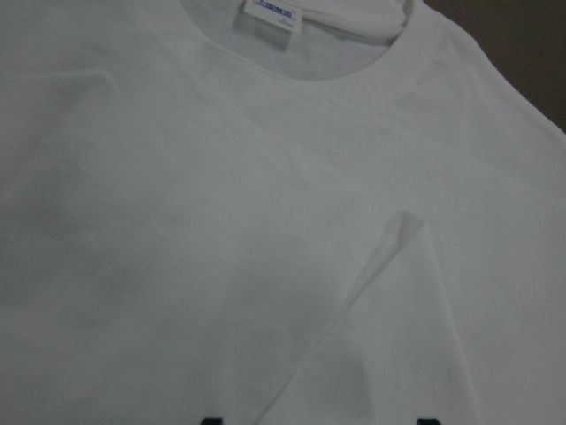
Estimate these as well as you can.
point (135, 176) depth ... 0.167 m.
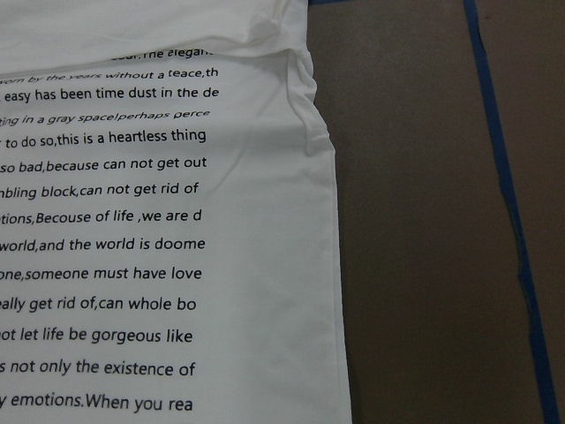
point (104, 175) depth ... 0.332 m.
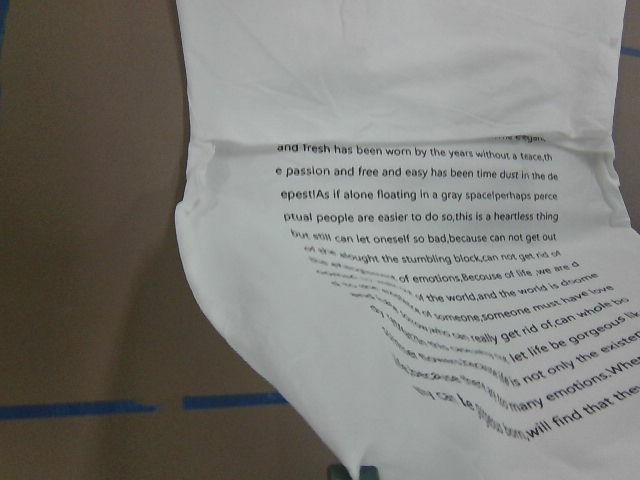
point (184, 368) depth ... 0.372 m.
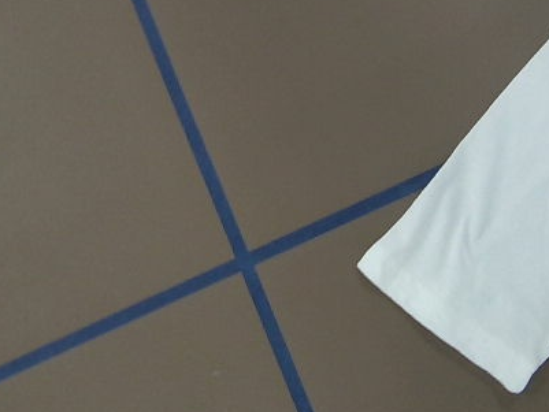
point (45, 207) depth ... 0.465 m.
